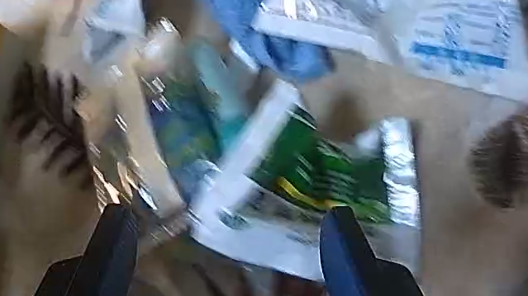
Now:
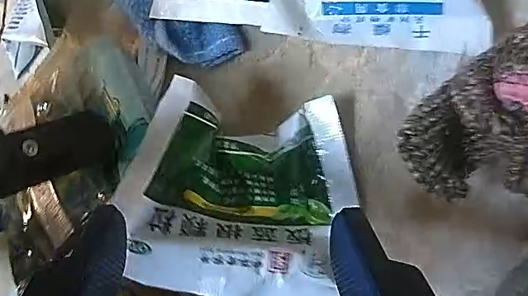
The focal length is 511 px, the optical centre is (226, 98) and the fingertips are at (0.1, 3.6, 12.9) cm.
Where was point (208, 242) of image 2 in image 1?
[294, 224]
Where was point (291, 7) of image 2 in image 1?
[388, 43]
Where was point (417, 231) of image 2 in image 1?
[461, 234]
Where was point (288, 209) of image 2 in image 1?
[355, 206]
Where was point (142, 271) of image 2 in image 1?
[233, 244]
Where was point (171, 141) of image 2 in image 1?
[277, 134]
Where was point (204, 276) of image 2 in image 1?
[286, 253]
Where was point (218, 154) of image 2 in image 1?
[315, 151]
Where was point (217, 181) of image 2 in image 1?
[310, 174]
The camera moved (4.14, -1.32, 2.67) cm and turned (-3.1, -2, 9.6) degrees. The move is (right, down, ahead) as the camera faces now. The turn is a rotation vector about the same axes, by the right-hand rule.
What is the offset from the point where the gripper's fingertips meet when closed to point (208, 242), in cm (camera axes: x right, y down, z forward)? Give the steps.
Same point in image 1: (294, 224)
Lens distortion: small
With the camera's turn undone = (294, 224) rotated by (3.1, 2, -9.6) degrees = (329, 181)
Shift in x = 329 - 208 = 121 px
Pixels from centre = 329 - 226 = 103 px
Depth = (focal length × move right - pixels from centre × move ahead) / shift = (511 × 4.14 - 103 × 2.67) / 121 = (2115.54 - 275.01) / 121 = 1840.53 / 121 = 15.2 cm
Right of the camera = (x - centre x) × depth / focal length = (208 - 226) × 15.2 / 511 = -0.5 cm
Down from the camera = (y - centre y) × depth / focal length = (242 - 98) × 15.2 / 511 = 4.3 cm
Offset = (right, down, depth) - fingertips = (-0.5, 4.3, 15.2) - (0.1, 3.6, 12.9) = (-0.6, 0.7, 2.3) cm
Would the fingertips close on that exact spot? no
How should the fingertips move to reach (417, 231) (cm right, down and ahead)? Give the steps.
Same point in image 1: (461, 234)
Lens distortion: too large to triangulate
Depth by eye ≈ 13.7 cm
Right of the camera ≈ 5.5 cm
Down from the camera ≈ 3.9 cm
Offset = (right, down, depth) - fingertips = (5.5, 3.9, 13.7) - (0.1, 3.6, 12.9) = (5.4, 0.3, 0.8) cm
Would the fingertips close on that exact spot? no
